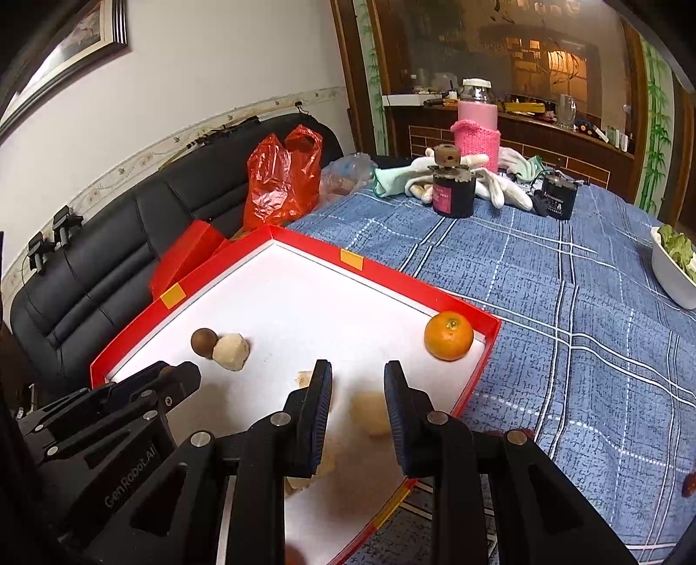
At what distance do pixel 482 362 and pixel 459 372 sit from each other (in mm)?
24

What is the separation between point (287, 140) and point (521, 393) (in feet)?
2.728

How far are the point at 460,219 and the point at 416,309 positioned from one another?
173 mm

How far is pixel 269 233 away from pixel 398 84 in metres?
1.334

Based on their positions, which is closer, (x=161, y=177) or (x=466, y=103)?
(x=466, y=103)

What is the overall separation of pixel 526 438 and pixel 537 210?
35.0 cm

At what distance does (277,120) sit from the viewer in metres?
1.043

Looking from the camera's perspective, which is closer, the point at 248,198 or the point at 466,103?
the point at 466,103

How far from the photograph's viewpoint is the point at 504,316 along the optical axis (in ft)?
0.631

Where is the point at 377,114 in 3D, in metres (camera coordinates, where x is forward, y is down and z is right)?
(1.306, -1.092, 0.132)

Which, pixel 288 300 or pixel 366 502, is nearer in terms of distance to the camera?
pixel 366 502

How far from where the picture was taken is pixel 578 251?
0.234 meters

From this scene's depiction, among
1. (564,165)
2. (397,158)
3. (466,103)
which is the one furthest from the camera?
(397,158)

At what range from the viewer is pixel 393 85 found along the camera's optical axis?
1.039 m

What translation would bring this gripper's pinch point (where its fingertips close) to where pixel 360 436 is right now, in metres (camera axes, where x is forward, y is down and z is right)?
(0.013, 0.044, 0.002)

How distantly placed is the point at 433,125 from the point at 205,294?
1.208 m

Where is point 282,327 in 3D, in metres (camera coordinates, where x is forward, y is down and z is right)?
(0.208, 0.023, -0.058)

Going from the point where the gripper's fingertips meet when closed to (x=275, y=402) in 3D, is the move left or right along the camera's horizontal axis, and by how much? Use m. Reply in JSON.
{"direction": "left", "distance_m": 0.053}

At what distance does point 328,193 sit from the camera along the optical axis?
91.6 centimetres

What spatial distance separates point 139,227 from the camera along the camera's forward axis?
71.2 cm

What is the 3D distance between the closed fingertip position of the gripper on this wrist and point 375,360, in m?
0.051

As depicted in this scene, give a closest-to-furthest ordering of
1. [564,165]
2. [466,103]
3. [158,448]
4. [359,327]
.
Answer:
[158,448]
[359,327]
[466,103]
[564,165]

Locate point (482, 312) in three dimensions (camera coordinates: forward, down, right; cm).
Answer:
(16.5, 0.9, 8.5)

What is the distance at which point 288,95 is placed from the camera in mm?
1148

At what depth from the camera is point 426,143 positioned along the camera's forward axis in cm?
110.4

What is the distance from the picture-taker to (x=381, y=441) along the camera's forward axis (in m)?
0.138

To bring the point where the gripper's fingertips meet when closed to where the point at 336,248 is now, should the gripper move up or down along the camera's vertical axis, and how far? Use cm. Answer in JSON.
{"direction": "up", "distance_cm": 8.1}
